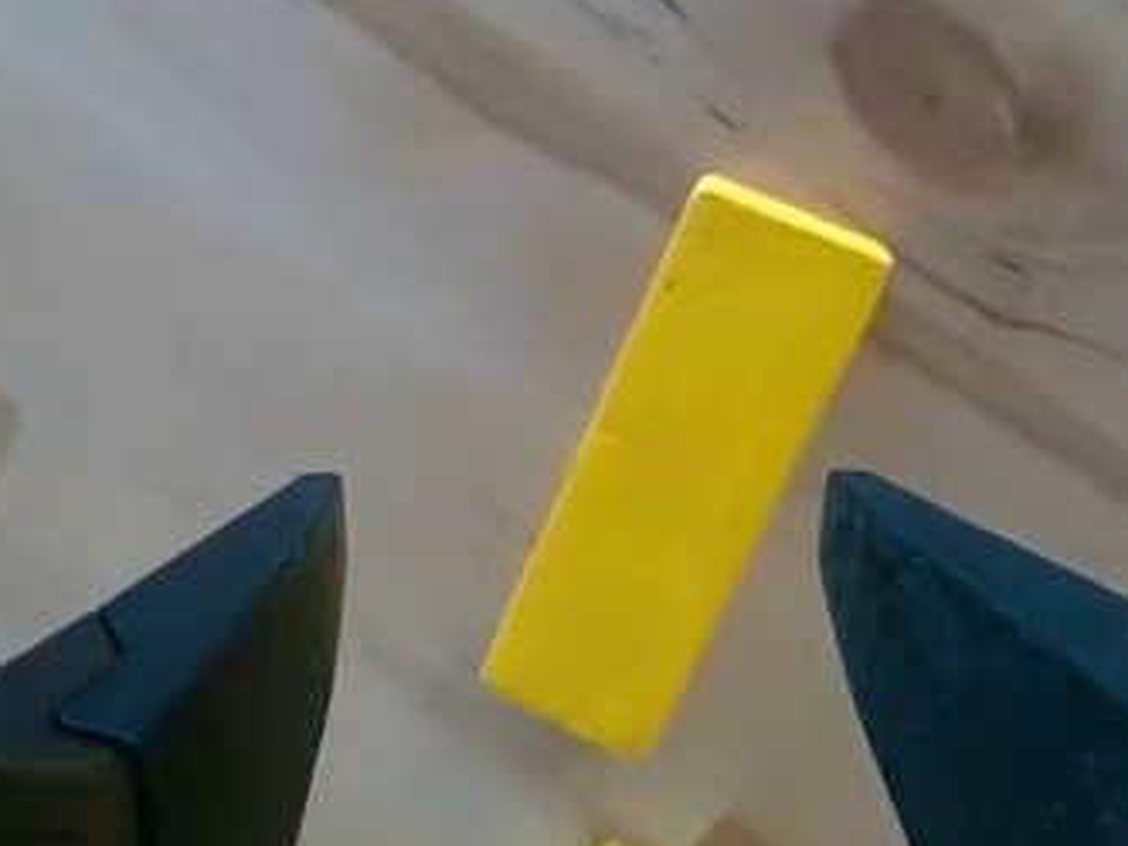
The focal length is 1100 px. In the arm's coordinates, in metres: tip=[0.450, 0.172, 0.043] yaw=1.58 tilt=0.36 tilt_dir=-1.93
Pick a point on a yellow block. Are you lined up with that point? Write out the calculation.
Yellow block: pixel (766, 287)
Where the gripper would land: (656, 425)
Offset right in the picture: about 0.012 m
Offset up in the picture: about 0.018 m
Picture right, in the arm's axes = (cos(yaw), sin(yaw)) = (cos(1.58), sin(1.58)) = (-0.009, 1.000)
Picture up, in the arm's axes = (-sin(yaw), cos(yaw)) = (-1.000, -0.009)
Move = offset right * picture right + offset up * picture up = 0.012 * (-0.009, 1.000) + 0.018 * (-1.000, -0.009) = (-0.018, 0.012) m
Goal = tip + move = (0.450, 0.172) + (-0.018, 0.012) = (0.432, 0.184) m
Distance to move = sqrt((-0.018)^2 + 0.012^2) = 0.022 m
Lined up (within 0.02 m)? 0.022 >= 0.02, so no
